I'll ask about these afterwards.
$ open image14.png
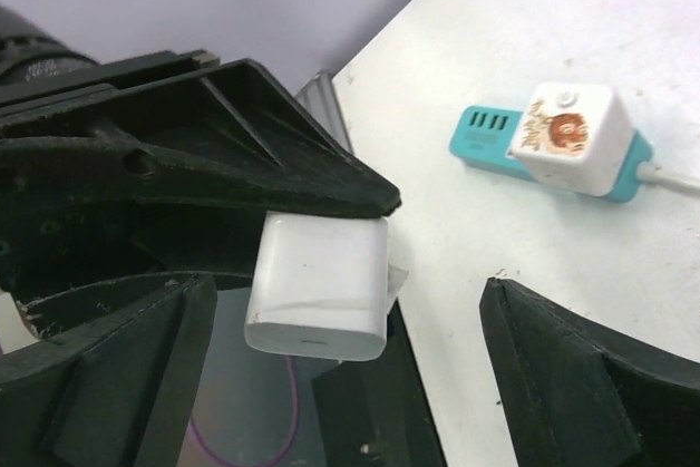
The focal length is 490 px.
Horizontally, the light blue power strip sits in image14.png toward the right.
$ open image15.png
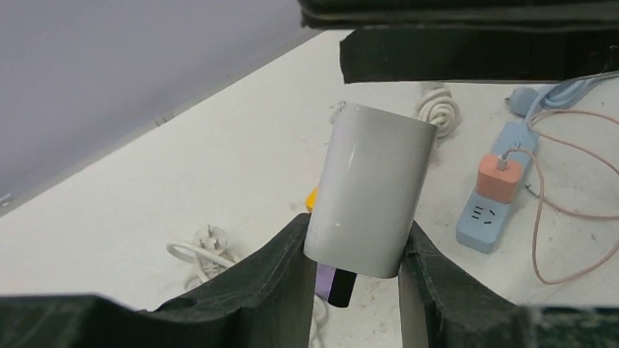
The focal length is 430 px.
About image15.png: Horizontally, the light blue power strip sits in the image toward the right.
